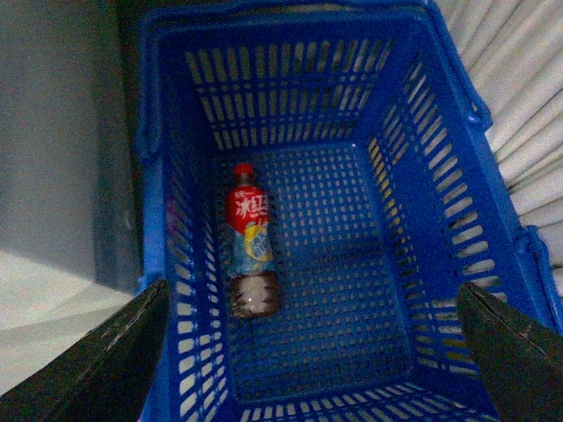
> For a grab at the centre of this view, which way should the robot correct to get the blue basket at pixel (422,221), left or right?
right
> Taking the gripper as zero, is the drink at pixel (248,243)'s sideways error toward the camera's right or left?
left
> To separate the drink at pixel (248,243) from the gripper, is it good advice to move the drink at pixel (248,243) toward the camera image's left?
yes
> Imagine arms parked at each side of the frame. Which arm, left or right, would need to stretch more to reach the blue basket at pixel (422,221)?
left
